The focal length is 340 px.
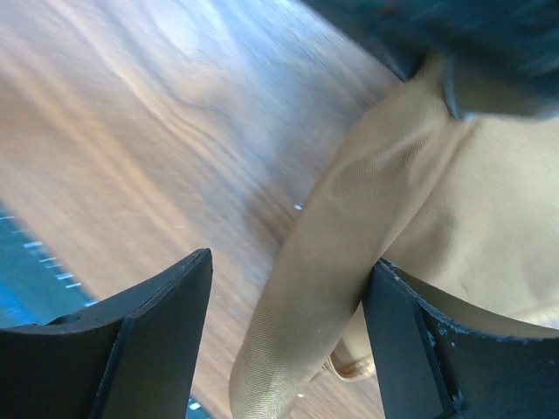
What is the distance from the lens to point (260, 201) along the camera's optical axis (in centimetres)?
17.7

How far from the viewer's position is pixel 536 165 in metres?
0.139

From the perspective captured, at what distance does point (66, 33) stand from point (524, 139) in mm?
224

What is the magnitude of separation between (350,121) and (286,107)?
3.0 centimetres

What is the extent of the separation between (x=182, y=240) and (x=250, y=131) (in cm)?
7.6

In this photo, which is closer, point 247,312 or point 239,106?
point 239,106

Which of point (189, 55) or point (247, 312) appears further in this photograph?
point (247, 312)

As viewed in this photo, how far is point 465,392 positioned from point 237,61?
0.498 ft

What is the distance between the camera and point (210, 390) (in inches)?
9.10

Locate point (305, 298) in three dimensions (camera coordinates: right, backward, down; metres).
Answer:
(0.007, -0.135, 0.033)

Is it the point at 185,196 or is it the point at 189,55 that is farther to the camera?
the point at 185,196

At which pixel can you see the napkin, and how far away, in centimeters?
[349,227], 13.0 centimeters

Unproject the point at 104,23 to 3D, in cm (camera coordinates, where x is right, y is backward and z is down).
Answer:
(-9.1, -17.0, -9.6)

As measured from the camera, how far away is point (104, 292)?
229mm

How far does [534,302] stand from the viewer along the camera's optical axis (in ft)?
0.510

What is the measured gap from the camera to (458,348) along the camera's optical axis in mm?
63

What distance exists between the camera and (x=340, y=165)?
0.131 m

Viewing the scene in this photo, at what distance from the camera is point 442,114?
0.130m
